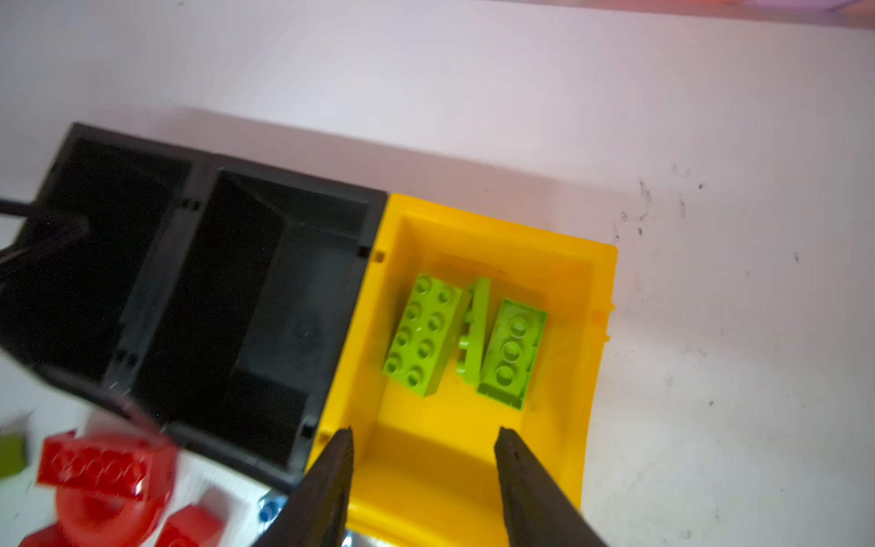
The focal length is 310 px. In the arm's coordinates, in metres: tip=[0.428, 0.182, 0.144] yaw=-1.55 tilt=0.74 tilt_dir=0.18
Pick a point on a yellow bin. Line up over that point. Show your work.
Yellow bin: at (602, 283)
Where the gripper would land: (448, 396)
Error right in the picture ≈ 0.082 m
Error up in the picture ≈ 0.058 m
Picture right, in the arm's axes = (cos(yaw), sin(yaw)) = (cos(-1.55), sin(-1.55)) = (0.021, -1.000)
Picture up, in the arm's axes = (-sin(yaw), cos(yaw)) = (1.000, 0.021)
Move = error right · picture right + error up · picture up = 0.082 · (0.021, -1.000) + 0.058 · (1.000, 0.021) = (0.060, -0.081) m
New position = tip + move = (0.428, 0.182) + (0.060, -0.081) = (0.488, 0.101) m
Distance to move = √(0.060² + (-0.081)²) = 0.101 m
Already lined up (within 0.02 m)? 0.101 ≥ 0.02, so no
